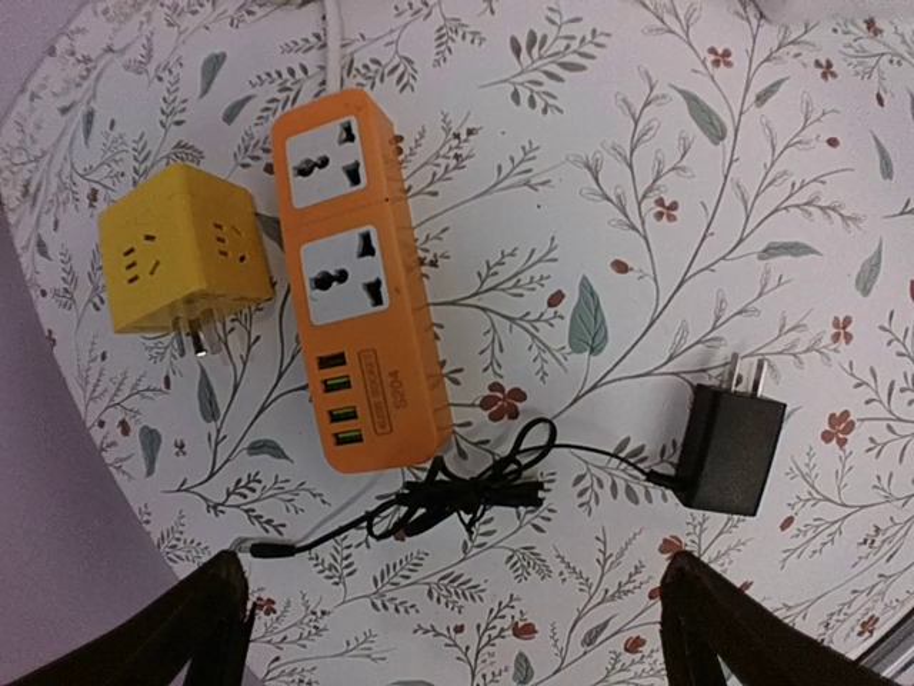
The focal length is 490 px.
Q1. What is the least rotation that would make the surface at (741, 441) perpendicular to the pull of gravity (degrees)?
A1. 3

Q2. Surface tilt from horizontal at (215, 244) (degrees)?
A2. 89

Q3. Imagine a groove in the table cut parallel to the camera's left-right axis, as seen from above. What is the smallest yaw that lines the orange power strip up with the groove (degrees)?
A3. 78

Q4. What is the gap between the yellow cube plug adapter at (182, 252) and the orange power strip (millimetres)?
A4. 24

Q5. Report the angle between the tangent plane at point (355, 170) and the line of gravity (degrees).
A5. 90

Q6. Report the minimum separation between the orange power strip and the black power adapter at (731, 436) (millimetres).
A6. 94

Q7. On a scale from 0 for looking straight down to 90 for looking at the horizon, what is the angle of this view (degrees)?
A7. 11

